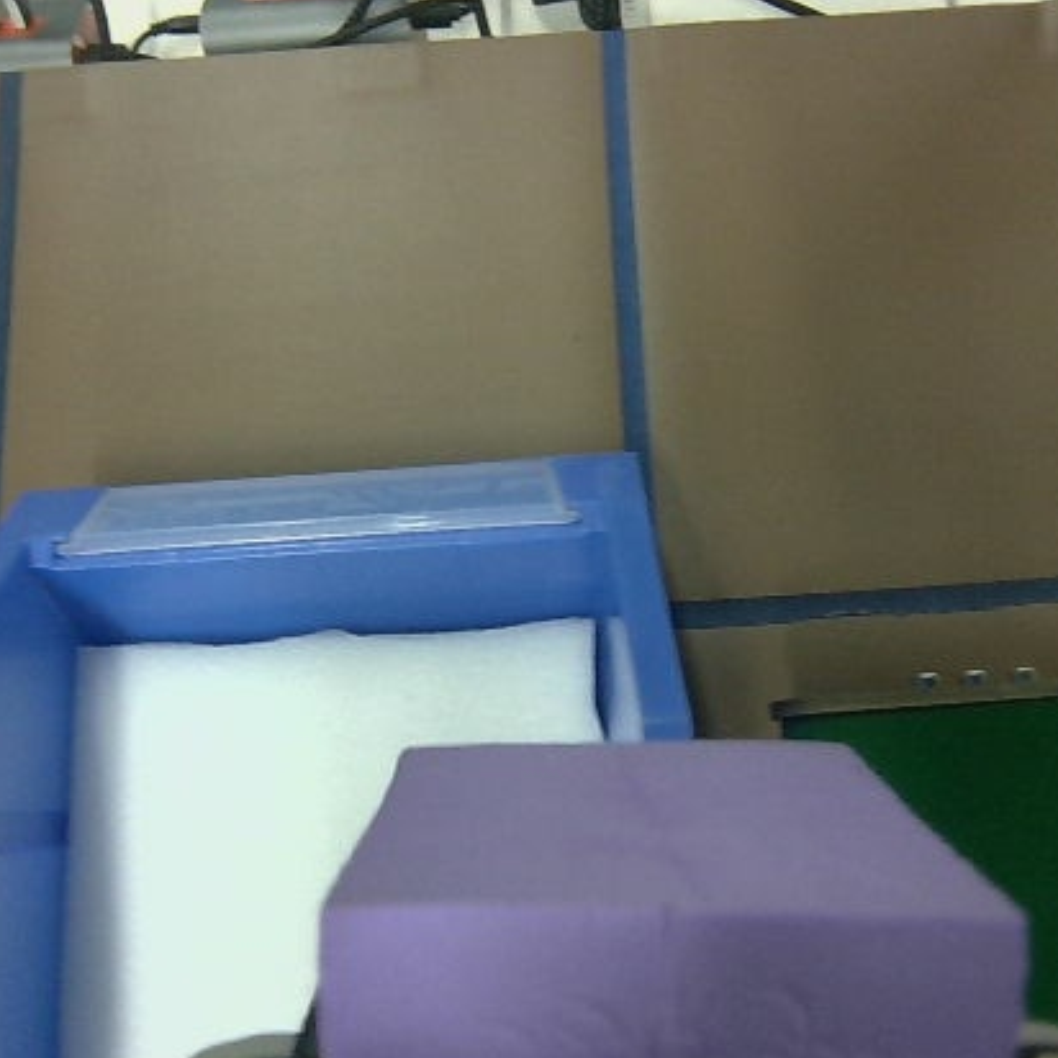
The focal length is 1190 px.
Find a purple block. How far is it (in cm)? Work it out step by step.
Position in the image: (694, 943)
Endpoints: (322, 945), (1025, 945)
Apparent size = 1025 - 322 = 703 px
Actual size ≈ 6.5 cm
Depth = focal length · actual size / apparent size = 1190 · 6.5 / 703 = 11.0 cm
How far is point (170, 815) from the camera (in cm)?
37.6
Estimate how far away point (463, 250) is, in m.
0.451
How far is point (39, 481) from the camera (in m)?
0.436
